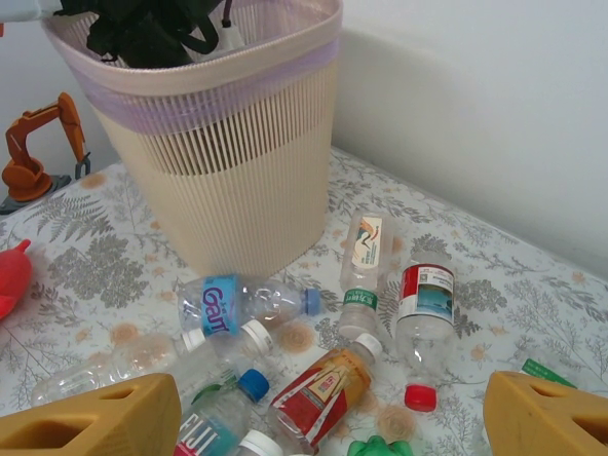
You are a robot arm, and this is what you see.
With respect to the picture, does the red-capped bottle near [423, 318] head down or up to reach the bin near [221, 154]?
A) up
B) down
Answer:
A
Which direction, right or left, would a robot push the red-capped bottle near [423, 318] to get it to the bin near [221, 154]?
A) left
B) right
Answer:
A
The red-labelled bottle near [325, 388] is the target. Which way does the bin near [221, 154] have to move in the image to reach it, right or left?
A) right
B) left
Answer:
A
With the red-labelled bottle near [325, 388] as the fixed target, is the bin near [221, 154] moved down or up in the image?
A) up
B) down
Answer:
B
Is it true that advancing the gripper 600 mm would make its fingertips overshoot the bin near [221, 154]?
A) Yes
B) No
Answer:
A
